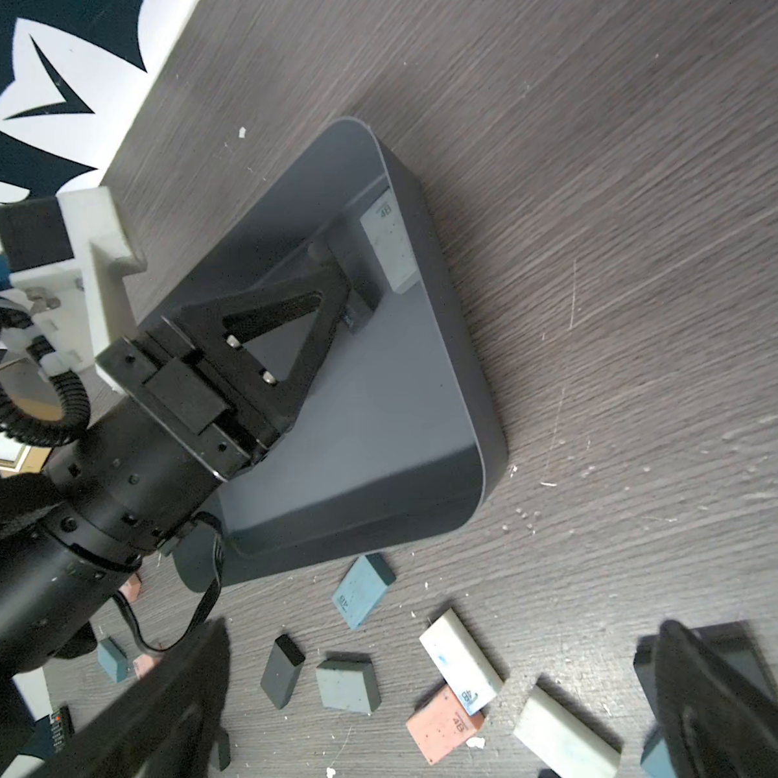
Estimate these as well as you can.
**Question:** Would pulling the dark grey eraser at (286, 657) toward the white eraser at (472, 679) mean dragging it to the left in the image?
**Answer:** no

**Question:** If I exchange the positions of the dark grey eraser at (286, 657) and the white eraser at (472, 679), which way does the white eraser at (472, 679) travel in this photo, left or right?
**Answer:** left

